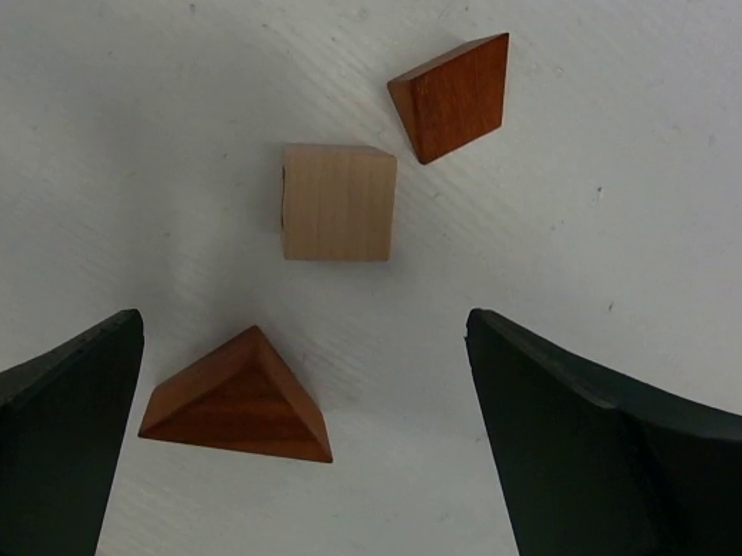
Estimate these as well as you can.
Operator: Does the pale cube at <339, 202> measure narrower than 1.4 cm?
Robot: no
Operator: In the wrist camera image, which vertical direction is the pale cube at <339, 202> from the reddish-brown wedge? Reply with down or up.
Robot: up
